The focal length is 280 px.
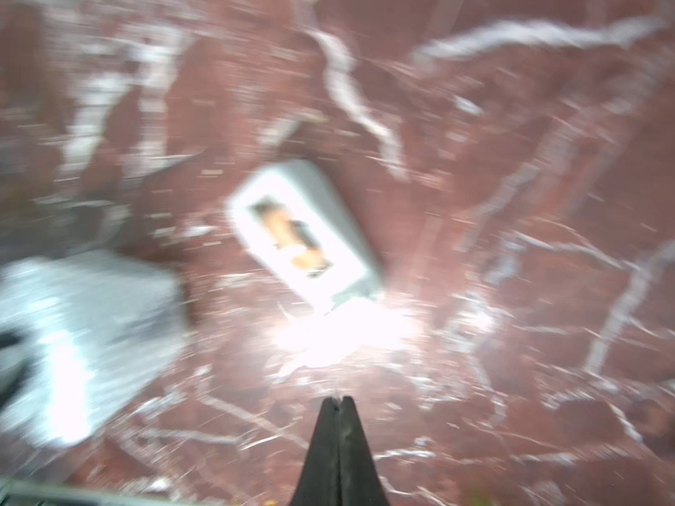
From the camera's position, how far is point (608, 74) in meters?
0.17

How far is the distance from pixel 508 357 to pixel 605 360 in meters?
0.06

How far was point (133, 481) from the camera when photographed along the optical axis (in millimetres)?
376

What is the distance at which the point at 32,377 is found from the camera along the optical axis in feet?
0.72

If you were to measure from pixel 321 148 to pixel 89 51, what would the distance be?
0.733 feet

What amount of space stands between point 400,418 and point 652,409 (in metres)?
0.18

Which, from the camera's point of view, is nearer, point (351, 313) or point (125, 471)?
point (351, 313)

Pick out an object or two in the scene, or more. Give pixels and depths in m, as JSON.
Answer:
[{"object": "grey tape dispenser", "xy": [306, 227], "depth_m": 0.186}, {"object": "bubble wrap", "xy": [69, 315], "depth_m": 0.191}]

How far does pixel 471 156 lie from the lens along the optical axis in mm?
195

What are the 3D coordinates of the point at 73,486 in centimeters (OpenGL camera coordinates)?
(-38.2, -31.6, -41.4)

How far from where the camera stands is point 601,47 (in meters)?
0.17

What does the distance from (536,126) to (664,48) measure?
0.07 meters

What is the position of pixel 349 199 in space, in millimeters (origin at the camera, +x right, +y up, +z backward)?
(9, 39, -221)

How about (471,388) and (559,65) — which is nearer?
(559,65)

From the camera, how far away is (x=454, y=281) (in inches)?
8.55

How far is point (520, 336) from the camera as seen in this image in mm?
215

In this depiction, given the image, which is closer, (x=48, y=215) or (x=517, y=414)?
(x=517, y=414)

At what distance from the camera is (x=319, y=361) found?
263mm
